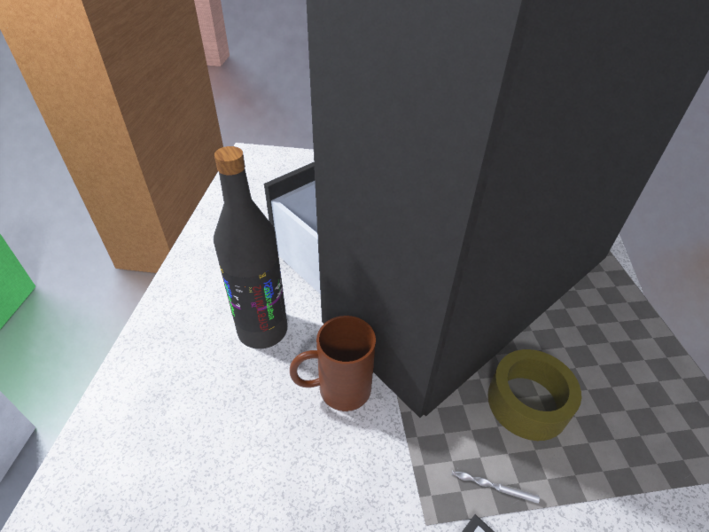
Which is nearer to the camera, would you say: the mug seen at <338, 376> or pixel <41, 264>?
The mug seen at <338, 376>
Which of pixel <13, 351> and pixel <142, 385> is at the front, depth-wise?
Pixel <142, 385>
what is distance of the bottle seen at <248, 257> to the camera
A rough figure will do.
56 centimeters
